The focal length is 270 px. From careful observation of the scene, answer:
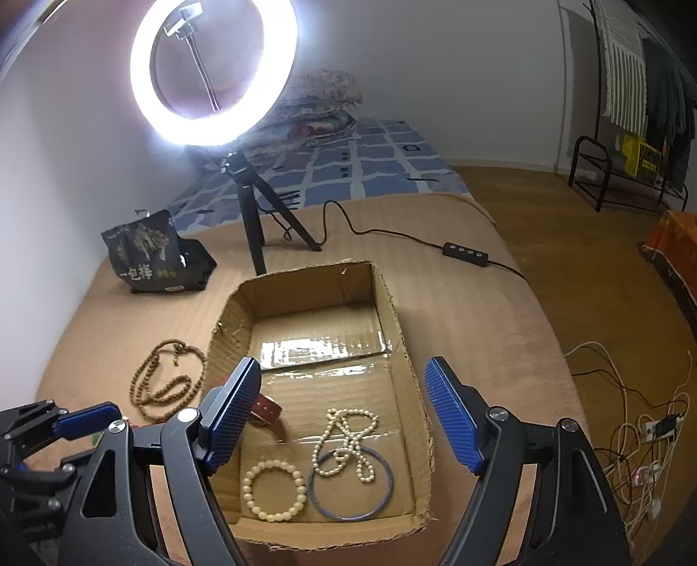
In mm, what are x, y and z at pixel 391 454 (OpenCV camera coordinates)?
(41, 138, 190)

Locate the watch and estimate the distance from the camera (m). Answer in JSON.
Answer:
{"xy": [268, 411], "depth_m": 0.200}

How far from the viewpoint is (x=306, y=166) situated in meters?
0.792

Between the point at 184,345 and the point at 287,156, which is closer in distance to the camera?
the point at 184,345

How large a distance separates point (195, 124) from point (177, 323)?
0.944 feet

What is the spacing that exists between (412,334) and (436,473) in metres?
0.151

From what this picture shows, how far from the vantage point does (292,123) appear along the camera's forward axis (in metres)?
0.904

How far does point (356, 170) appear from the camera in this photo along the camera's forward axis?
0.696 metres

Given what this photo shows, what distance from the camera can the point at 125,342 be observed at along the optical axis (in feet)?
1.106

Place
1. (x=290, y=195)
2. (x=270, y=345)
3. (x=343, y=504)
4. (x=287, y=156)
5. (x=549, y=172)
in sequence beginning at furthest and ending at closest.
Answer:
(x=549, y=172) → (x=287, y=156) → (x=290, y=195) → (x=270, y=345) → (x=343, y=504)

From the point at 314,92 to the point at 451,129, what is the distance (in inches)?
35.88

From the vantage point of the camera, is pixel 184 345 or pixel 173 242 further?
pixel 173 242

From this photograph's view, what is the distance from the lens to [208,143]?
277 mm

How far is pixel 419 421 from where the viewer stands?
0.167 m

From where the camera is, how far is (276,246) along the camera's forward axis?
0.454 m

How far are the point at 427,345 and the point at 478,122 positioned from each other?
1.582 metres

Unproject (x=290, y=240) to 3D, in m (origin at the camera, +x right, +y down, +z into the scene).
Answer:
(-0.092, -0.084, 0.459)

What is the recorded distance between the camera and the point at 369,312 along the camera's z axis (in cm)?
30.5
